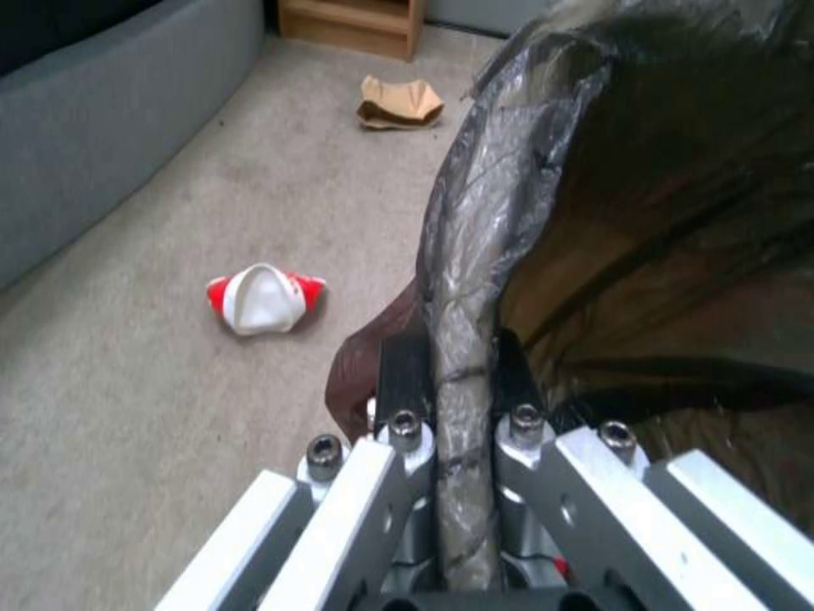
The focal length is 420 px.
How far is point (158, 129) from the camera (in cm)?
73.6
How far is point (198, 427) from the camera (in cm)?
47.2
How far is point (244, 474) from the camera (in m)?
0.449
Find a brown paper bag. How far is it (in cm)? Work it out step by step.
Pixel: (405, 104)
Edge pixels: (362, 101), (442, 108)
Size in pixels = √((442 − 362)² + (108 − 101)²) = 80 px
Real size ≈ 18.9 cm
Depth = focal length × real size / size in pixels = 420 × 18.9 / 80 = 99.2 cm
